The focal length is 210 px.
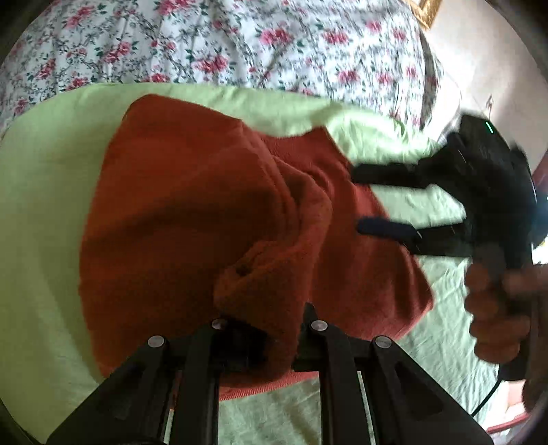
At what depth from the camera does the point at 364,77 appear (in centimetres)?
32.9

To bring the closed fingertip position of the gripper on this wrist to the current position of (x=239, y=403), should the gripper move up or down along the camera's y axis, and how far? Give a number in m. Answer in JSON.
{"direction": "down", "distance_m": 0.096}

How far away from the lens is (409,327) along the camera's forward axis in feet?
0.50

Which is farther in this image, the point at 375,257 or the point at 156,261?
the point at 375,257

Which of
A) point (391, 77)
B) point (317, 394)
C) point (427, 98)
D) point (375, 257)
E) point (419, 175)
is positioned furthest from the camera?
point (427, 98)

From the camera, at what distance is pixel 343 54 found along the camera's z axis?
11.13 inches

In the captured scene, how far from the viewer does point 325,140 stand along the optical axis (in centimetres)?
26.4

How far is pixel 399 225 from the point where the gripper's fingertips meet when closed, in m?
0.13

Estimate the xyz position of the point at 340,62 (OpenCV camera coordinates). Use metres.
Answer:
(0.136, -0.322, 0.297)

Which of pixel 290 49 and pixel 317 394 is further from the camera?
pixel 290 49

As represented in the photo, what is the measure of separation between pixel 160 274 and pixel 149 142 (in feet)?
0.40

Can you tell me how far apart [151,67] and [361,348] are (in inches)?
16.31

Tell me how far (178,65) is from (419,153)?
0.59 metres

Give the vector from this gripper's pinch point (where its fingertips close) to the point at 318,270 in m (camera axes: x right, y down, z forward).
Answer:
(0.043, 0.002, 0.050)

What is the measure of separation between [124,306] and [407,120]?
0.66m

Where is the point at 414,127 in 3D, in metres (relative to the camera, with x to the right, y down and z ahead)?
(0.409, -0.288, 0.442)

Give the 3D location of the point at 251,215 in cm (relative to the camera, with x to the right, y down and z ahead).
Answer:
(-1.1, -0.8, 12.2)

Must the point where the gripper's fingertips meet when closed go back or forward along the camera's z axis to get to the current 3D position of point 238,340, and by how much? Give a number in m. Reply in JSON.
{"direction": "back", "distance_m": 0.058}

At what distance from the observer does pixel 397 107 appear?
39.3cm

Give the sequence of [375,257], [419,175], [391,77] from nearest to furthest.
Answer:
[419,175] < [375,257] < [391,77]

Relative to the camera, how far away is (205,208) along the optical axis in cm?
12.5

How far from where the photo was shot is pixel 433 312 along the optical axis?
0.19m

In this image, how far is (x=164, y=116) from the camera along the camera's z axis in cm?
16.7

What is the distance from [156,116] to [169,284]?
6.39 inches

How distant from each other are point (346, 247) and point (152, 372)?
185 millimetres

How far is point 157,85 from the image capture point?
24.4 cm
